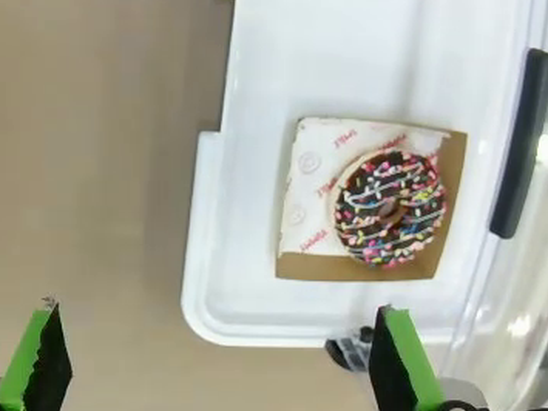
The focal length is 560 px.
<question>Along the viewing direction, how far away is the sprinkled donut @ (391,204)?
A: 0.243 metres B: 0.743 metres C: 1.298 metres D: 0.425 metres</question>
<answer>D</answer>
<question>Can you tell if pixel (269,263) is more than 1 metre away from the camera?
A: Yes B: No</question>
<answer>B</answer>
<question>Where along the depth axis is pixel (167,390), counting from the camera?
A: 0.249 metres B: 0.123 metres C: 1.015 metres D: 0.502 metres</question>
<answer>D</answer>
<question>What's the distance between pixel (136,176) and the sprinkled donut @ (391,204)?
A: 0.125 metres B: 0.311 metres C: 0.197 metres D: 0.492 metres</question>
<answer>C</answer>
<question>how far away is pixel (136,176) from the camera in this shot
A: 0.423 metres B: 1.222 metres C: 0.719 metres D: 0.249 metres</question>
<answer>A</answer>
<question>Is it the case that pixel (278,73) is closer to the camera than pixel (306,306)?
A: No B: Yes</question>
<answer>B</answer>
